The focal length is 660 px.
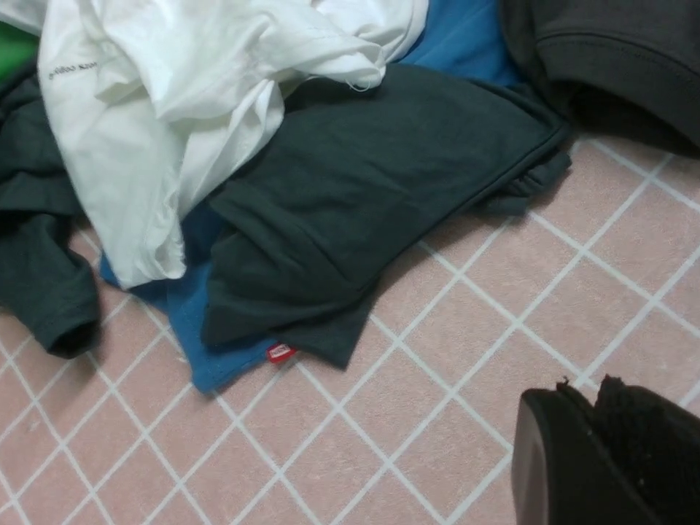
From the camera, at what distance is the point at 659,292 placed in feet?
1.032

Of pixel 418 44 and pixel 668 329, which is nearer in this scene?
pixel 668 329

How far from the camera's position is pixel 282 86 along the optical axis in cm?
37.8

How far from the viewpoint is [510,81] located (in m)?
0.371

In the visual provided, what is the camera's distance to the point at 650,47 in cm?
30.4

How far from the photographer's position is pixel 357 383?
13.94 inches

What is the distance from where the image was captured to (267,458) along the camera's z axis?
0.360 metres

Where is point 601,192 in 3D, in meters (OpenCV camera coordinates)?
(0.127, -0.035, 0.338)

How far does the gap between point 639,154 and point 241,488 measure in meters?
0.272

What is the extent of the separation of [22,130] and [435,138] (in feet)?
0.938

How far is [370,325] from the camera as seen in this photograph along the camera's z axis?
36.1 centimetres

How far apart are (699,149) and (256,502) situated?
0.288m

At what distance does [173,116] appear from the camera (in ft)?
1.137

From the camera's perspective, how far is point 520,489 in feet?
0.378

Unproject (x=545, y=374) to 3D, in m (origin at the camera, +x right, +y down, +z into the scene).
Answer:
(0.095, 0.054, 0.321)

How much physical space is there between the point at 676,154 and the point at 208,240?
25.3 cm

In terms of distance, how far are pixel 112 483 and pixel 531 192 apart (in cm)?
29.3

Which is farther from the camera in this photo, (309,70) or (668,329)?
(309,70)

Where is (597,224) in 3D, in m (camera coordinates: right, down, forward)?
(0.124, -0.019, 0.334)

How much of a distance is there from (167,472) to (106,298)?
12.5 centimetres

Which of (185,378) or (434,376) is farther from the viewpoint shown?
(185,378)
